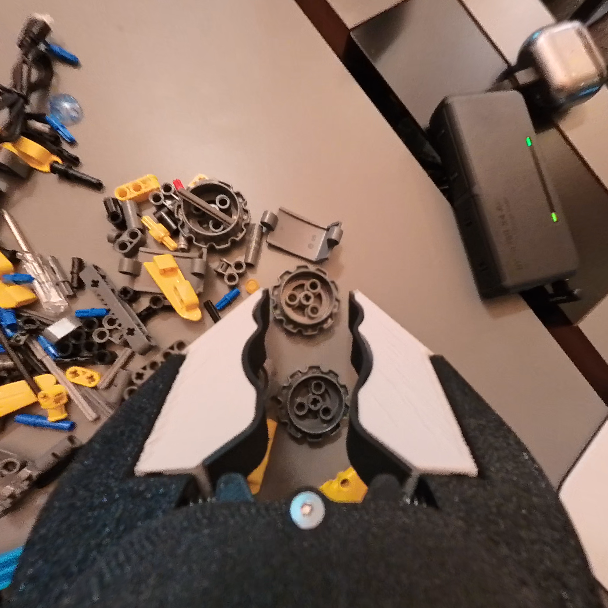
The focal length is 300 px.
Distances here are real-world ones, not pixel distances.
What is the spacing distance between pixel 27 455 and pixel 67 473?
125 millimetres

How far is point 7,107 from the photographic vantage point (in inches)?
6.37

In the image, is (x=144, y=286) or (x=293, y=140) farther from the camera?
(x=293, y=140)

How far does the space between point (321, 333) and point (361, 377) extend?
0.076m

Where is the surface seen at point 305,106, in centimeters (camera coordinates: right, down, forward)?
(0.2, -12.7, 20.0)

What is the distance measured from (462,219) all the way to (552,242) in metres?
0.054

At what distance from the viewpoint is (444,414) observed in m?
0.071

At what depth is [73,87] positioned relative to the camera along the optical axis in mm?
183

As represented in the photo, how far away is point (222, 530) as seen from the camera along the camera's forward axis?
0.156ft

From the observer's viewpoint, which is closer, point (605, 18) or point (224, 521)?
point (224, 521)

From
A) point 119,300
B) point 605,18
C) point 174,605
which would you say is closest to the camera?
point 174,605

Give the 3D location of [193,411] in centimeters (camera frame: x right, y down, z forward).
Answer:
(-2.7, 2.7, 7.4)

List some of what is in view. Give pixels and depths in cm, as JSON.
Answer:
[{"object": "dark charger box", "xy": [503, 194], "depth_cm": 18.2}]

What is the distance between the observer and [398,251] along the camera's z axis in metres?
0.190

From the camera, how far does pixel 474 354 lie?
183mm

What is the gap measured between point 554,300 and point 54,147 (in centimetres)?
31.2

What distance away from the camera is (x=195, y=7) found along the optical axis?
202 millimetres

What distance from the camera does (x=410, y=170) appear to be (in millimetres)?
201
